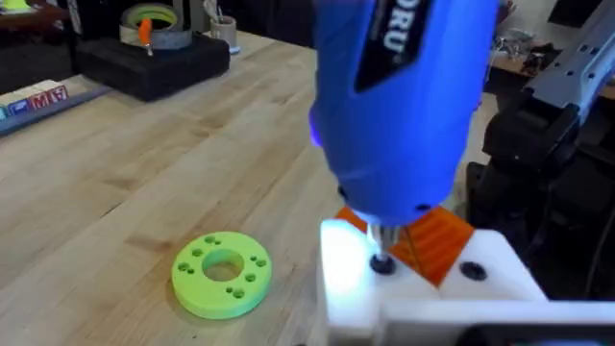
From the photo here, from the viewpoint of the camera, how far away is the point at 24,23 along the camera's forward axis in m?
1.23

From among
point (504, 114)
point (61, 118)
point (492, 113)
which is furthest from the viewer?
point (492, 113)

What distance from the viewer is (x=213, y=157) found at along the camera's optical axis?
0.49 m

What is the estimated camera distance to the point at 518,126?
0.39 meters

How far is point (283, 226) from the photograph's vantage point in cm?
39.8

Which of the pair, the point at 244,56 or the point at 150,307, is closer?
the point at 150,307

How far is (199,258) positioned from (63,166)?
0.24 m

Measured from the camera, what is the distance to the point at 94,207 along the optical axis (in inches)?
15.08

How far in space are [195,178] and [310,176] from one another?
152 millimetres

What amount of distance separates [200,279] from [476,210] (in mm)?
348

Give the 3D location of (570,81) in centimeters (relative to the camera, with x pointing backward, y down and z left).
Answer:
(-37.4, -10.2, -28.4)

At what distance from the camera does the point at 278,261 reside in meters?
0.36

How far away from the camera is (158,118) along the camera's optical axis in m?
0.55

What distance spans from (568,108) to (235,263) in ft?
1.25

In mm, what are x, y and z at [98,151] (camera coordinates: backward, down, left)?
(-464, -34, 274)

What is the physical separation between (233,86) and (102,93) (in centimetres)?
22.8

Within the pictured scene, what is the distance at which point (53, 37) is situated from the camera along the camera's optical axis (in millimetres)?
3076

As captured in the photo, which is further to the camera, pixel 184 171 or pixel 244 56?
pixel 244 56

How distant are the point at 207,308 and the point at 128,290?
7.9 cm

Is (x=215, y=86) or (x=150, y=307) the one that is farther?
(x=215, y=86)

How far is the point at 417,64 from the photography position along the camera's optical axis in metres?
0.10

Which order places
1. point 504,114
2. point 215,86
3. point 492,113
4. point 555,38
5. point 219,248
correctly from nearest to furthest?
1. point 219,248
2. point 504,114
3. point 215,86
4. point 492,113
5. point 555,38

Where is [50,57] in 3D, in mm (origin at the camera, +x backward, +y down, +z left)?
(-2746, -939, 1998)
